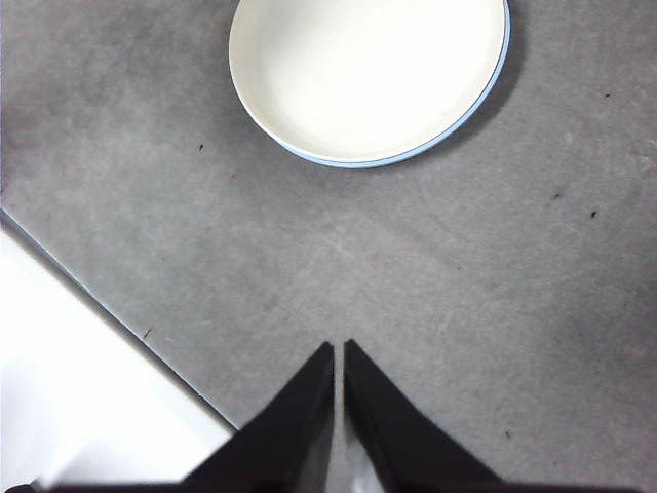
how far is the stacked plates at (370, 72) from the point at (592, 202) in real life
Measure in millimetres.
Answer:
roughly 186 millimetres
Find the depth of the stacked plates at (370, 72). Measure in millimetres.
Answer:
roughly 360 millimetres
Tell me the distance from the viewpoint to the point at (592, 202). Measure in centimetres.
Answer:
roughly 29.9 centimetres
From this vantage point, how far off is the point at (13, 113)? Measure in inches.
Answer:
roughly 18.2 inches
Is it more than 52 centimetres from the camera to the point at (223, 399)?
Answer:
no
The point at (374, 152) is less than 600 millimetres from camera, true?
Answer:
yes
